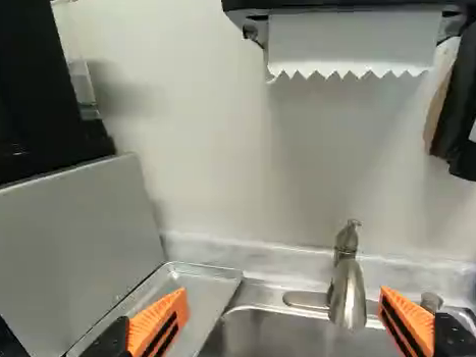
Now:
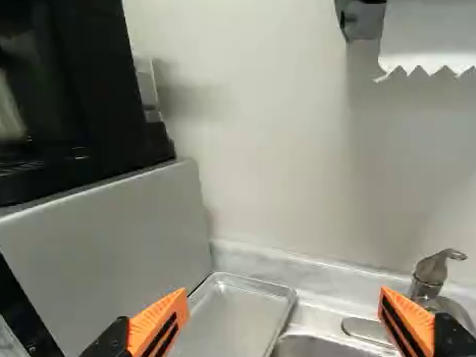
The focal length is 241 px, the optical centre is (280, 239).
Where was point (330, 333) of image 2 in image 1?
[274, 305]
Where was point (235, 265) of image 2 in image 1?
[186, 253]
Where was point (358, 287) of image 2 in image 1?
[298, 263]
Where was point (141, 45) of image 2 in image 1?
[76, 48]
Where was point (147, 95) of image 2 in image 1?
[83, 95]
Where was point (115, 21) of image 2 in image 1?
[46, 30]
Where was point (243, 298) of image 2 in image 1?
[194, 283]
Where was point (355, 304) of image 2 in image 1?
[295, 279]
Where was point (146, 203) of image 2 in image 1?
[87, 195]
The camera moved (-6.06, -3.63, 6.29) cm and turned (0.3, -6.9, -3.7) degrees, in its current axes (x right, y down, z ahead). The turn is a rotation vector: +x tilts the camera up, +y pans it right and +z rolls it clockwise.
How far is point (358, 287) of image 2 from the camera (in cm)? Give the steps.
Same point in image 1: (298, 263)
Lens distortion: small
With the camera's turn undone = (298, 263) rotated by (-0.3, 6.9, 3.7) degrees = (326, 267)
Disparity in x = 326 - 358 = -32 px
Pixels from centre = 326 - 280 = 46 px
Depth = (focal length * move right - pixels from centre * move ahead) / disparity = (241 * (-6.06) - 46 * 6.29) / (-32) = (-1460.46 - 289.34) / (-32) = -1749.8 / (-32) = 54.7 cm
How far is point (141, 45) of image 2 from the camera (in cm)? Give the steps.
Same point in image 1: (76, 48)
Lens distortion: too large to triangulate
Depth: about 47.4 cm
